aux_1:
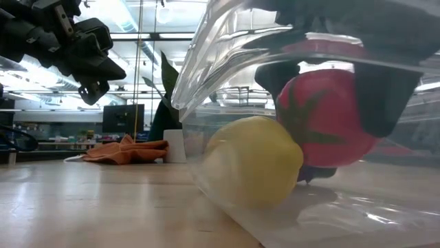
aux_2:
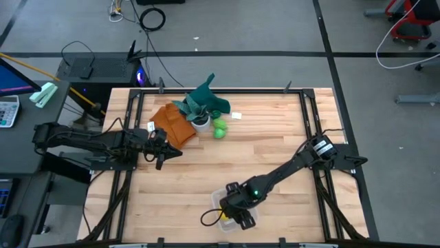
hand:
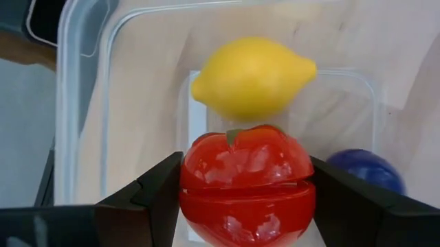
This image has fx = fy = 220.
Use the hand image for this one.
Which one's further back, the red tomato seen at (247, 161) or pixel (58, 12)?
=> pixel (58, 12)
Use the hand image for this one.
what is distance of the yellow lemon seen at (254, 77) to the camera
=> 92 millimetres
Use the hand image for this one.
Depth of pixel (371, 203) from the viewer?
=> 63 millimetres
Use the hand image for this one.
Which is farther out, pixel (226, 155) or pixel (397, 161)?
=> pixel (397, 161)
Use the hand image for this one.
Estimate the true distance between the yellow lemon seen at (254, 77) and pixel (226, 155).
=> 35 millimetres
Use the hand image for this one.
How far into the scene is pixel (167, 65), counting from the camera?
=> 152 millimetres
